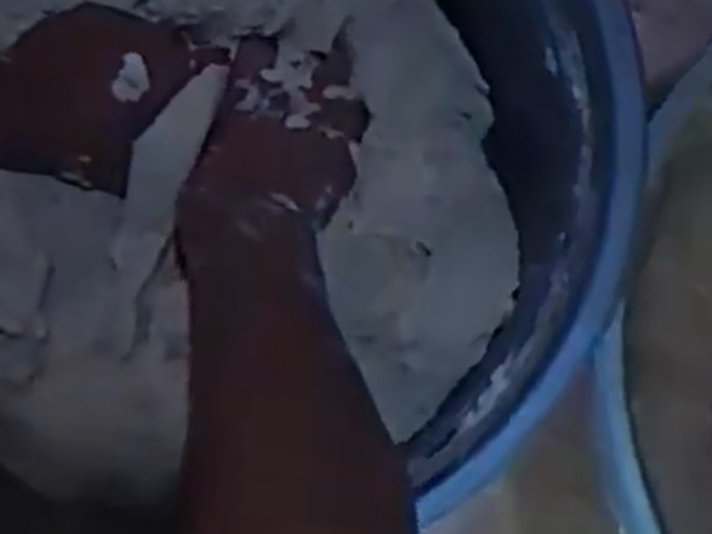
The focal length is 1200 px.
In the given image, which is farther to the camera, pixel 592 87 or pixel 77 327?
pixel 77 327

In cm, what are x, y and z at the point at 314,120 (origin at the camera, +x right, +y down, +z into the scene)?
(-2.1, -7.4, 60.0)

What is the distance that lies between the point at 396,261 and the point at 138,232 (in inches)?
5.39

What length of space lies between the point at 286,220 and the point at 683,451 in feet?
0.786

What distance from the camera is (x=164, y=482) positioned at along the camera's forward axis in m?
0.582

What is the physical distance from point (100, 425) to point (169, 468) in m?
0.041

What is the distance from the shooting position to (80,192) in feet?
2.018

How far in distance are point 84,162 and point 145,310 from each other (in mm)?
81

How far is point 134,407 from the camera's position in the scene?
58.6 cm

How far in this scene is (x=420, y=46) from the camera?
0.624m

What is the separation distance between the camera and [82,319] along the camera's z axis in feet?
2.018

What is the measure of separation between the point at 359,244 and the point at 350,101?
3.38 inches

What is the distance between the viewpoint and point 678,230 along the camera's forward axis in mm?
640

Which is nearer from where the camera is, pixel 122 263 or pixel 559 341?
pixel 559 341

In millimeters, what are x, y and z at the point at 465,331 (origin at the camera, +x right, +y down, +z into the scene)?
(54, 32, 593)

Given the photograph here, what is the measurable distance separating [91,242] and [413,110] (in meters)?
0.180

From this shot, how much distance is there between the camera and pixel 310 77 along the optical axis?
0.623m

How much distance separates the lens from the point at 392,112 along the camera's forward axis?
0.628 metres

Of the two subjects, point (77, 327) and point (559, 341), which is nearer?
point (559, 341)

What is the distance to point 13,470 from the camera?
0.604 meters

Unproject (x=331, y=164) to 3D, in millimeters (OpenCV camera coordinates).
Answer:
(-12, -51, 591)
